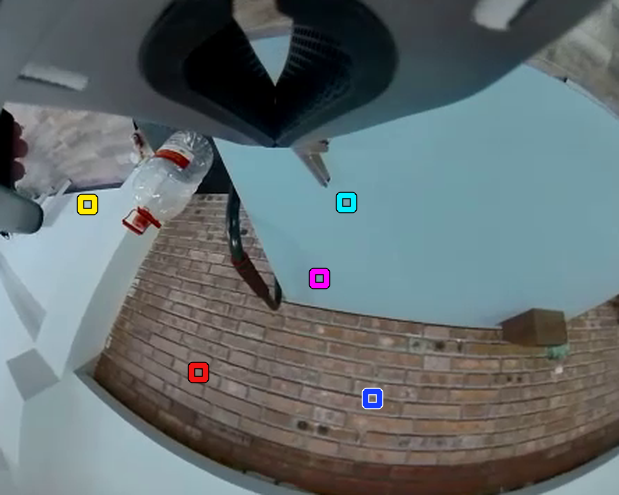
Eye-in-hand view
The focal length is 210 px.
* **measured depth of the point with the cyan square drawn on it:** 322 mm
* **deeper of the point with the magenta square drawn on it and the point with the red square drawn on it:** the point with the red square drawn on it
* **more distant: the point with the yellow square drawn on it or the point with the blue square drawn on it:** the point with the yellow square drawn on it
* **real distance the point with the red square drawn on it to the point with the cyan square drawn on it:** 844 mm
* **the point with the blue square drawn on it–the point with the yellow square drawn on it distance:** 2711 mm
